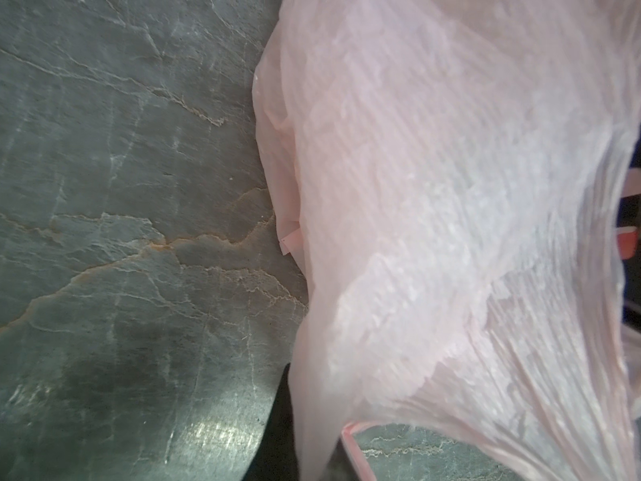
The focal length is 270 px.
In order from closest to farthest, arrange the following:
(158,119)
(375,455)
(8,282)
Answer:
(8,282) → (158,119) → (375,455)

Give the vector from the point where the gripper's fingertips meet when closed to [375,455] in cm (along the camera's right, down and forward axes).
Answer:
(4.0, 7.5, 7.6)

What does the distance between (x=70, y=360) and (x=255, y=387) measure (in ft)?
0.26

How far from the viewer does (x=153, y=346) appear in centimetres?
11.6

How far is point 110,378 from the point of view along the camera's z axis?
0.11 m

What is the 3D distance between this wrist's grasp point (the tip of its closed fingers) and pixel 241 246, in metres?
0.07

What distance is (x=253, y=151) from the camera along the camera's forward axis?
14.8cm

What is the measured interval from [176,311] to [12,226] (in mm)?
68

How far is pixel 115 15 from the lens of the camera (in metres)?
0.12

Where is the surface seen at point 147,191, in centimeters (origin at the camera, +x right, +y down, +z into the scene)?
(-8.1, -2.2, 11.9)

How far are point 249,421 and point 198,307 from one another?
59 millimetres

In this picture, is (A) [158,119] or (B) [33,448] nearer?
(B) [33,448]

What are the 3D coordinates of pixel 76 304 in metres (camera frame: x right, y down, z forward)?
(-0.099, 0.024, 0.103)

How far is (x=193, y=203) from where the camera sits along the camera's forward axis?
0.424 feet

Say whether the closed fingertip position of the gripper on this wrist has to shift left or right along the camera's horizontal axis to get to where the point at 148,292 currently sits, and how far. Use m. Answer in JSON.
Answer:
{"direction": "left", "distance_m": 0.070}

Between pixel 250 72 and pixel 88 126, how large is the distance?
0.09m

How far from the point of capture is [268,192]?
0.15m

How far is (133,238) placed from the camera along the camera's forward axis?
0.377 feet

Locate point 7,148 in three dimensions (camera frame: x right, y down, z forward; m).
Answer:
(-0.122, -0.033, 0.095)

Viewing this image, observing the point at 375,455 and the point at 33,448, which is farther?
the point at 375,455

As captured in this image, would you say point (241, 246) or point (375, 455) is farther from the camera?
point (375, 455)

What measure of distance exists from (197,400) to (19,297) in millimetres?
80

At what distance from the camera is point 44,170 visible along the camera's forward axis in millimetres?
100

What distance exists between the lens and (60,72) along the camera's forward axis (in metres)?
0.10

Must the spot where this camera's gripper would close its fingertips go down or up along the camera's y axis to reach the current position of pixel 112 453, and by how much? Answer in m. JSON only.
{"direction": "down", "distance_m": 0.033}

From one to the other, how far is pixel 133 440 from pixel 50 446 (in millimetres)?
27

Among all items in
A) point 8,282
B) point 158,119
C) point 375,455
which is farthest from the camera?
point 375,455
